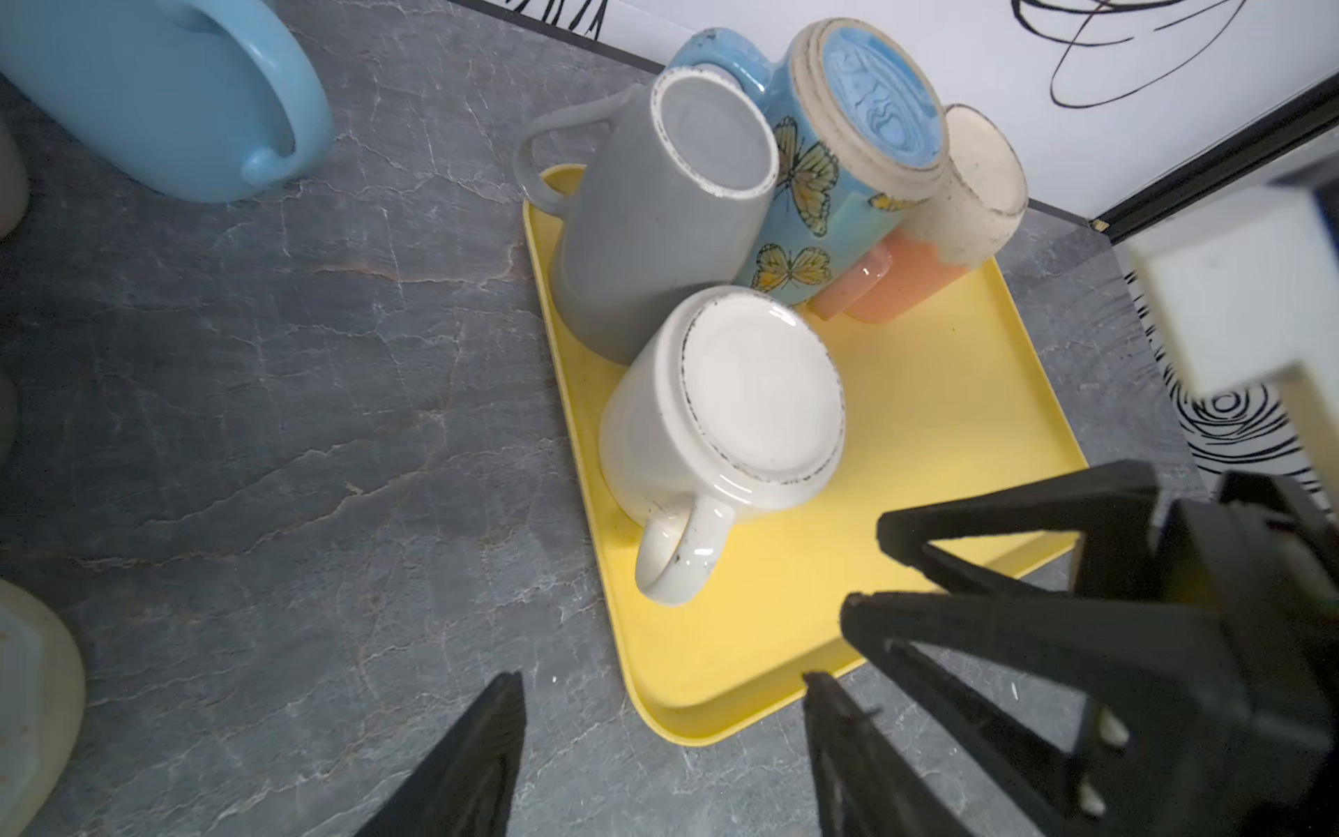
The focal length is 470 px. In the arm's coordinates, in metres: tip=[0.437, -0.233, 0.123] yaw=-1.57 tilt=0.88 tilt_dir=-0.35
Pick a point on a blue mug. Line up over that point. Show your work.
Blue mug: pixel (848, 102)
Where the gripper would land: (551, 650)
Error right in the image ≈ 0.076 m
Error up in the image ≈ 0.187 m
Image right, in the arm's axes = (cos(yaw), sin(yaw)) = (cos(-1.57), sin(-1.57)) = (0.001, -1.000)
Image up, in the arm's axes = (-sin(yaw), cos(yaw)) = (1.000, 0.001)
Move = error right × image right + error up × image up = 0.076 × (0.001, -1.000) + 0.187 × (1.000, 0.001) = (0.187, -0.076) m
New position = tip + move = (0.437, -0.233) + (0.187, -0.076) = (0.624, -0.309) m
Distance to move = √(0.187² + (-0.076)²) = 0.202 m
Lined up before the move (within 0.02 m)? 0.202 ≥ 0.02, so no
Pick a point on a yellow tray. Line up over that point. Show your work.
Yellow tray: pixel (955, 420)
Where the gripper would land: (551, 650)
Error right in the image ≈ 0.269 m
Error up in the image ≈ 0.130 m
Image right, in the arm's axes = (cos(yaw), sin(yaw)) = (cos(-1.57), sin(-1.57)) = (0.001, -1.000)
Image up, in the arm's axes = (-sin(yaw), cos(yaw)) = (1.000, 0.001)
Move = error right × image right + error up × image up = 0.269 × (0.001, -1.000) + 0.130 × (1.000, 0.001) = (0.130, -0.269) m
New position = tip + move = (0.437, -0.233) + (0.130, -0.269) = (0.567, -0.502) m
Distance to move = √(0.130² + (-0.269)²) = 0.299 m
Lined up before the move (within 0.02 m)? 0.299 ≥ 0.02, so no
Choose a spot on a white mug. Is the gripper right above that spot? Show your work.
White mug: pixel (722, 425)
Where the gripper would land: (551, 650)
Error right in the image ≈ 0.036 m
Error up in the image ≈ 0.070 m
Image right, in the arm's axes = (cos(yaw), sin(yaw)) = (cos(-1.57), sin(-1.57)) = (0.001, -1.000)
Image up, in the arm's axes = (-sin(yaw), cos(yaw)) = (1.000, 0.001)
Move = error right × image right + error up × image up = 0.036 × (0.001, -1.000) + 0.070 × (1.000, 0.001) = (0.070, -0.036) m
New position = tip + move = (0.437, -0.233) + (0.070, -0.036) = (0.507, -0.269) m
Distance to move = √(0.070² + (-0.036)²) = 0.079 m
Lined up (within 0.02 m)? 0.079 ≥ 0.02, so no
